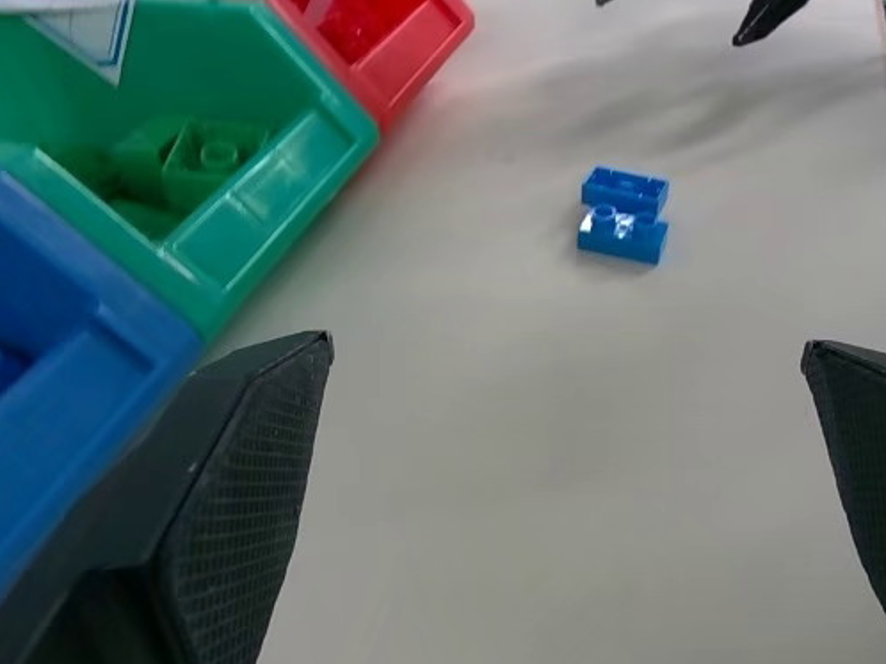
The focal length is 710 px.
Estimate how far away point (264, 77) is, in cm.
26.0
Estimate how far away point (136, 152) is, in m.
0.260
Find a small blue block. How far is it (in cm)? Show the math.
Location: (632, 193)
Edge pixels: (584, 184), (665, 200)
Apparent size = √((665 - 584)² + (200 - 184)²) = 83 px
Actual size ≈ 3.1 cm
Distance from the camera = focal length · actual size / apparent size = 710 · 3.1 / 83 = 26.5 cm
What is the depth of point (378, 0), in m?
0.364
